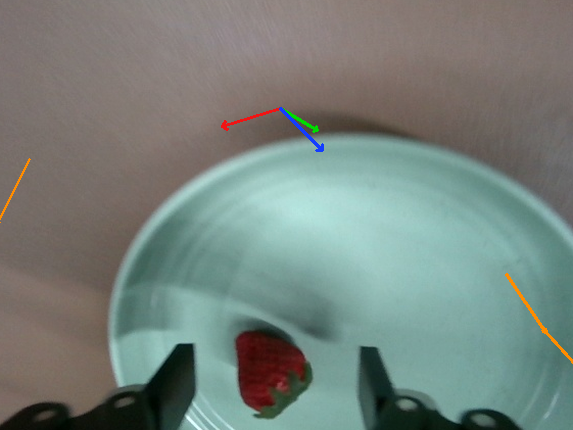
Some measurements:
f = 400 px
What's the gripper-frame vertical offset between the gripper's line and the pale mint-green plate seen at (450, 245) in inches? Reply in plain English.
Shift 2.2 in up to line up.
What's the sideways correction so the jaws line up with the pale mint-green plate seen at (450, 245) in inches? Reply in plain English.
Close to 2.7 in right.
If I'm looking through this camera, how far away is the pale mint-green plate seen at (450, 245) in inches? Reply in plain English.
I'd estimate 6.1 in.
